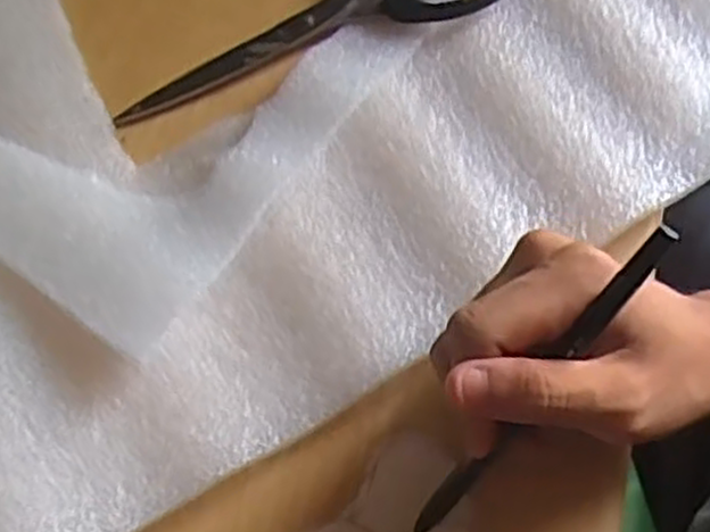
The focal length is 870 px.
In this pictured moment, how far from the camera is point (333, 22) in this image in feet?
1.32

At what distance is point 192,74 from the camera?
0.40m

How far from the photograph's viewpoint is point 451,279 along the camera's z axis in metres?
0.35

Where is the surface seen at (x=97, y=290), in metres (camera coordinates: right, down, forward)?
(-0.098, 0.009, 0.341)

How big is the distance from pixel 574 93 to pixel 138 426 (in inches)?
9.15

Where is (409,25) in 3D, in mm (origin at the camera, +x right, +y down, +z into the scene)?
(25, -112, 403)

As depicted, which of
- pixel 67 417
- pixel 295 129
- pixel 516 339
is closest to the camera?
pixel 516 339

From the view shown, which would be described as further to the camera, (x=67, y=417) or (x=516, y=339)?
(x=67, y=417)

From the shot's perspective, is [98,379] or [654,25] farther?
[654,25]

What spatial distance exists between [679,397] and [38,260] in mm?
241

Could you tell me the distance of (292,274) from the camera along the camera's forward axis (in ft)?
1.17

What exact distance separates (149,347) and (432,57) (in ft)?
0.60

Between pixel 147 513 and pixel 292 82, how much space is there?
7.32 inches

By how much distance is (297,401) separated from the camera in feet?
1.10

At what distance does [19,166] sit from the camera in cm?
36.8

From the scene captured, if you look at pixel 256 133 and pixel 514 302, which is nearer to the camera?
pixel 514 302

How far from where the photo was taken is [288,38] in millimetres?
404

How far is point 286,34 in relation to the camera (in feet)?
1.33

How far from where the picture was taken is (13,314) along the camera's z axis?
0.35 meters

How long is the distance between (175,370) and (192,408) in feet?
0.06

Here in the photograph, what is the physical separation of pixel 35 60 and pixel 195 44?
72 millimetres

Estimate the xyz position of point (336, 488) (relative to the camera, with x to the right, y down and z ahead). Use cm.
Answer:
(-0.7, 8.4, 33.5)

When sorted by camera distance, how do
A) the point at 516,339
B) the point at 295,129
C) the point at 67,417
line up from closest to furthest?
the point at 516,339
the point at 67,417
the point at 295,129
